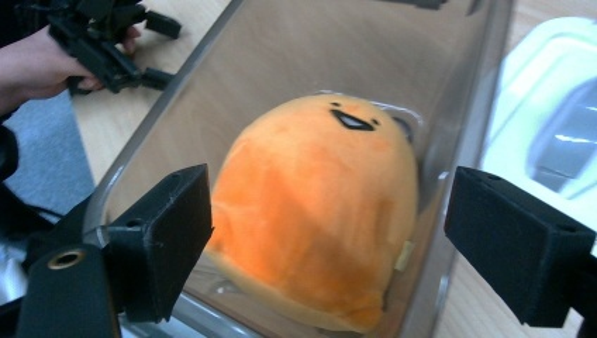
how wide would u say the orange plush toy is 11.4 centimetres.
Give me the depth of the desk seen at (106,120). 35.7 centimetres.
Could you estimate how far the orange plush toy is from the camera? 14.6 centimetres.
